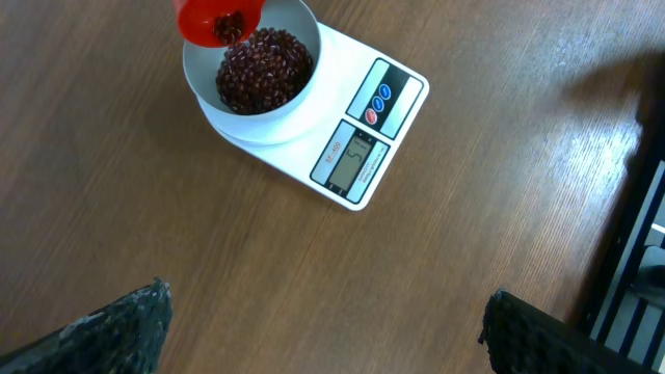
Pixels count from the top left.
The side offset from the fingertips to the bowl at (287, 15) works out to 4 cm to the left.
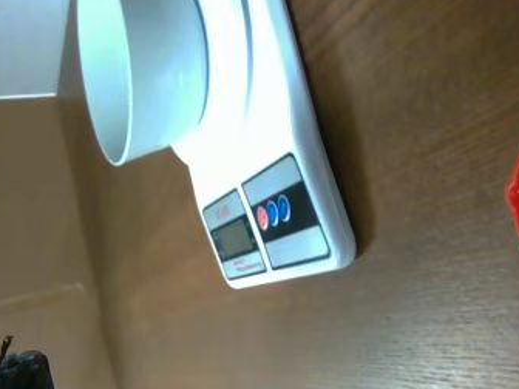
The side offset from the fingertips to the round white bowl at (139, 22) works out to 8 cm to the left.
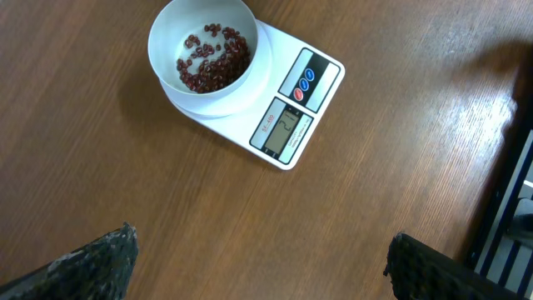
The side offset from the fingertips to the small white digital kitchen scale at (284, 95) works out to 2 cm to the right.
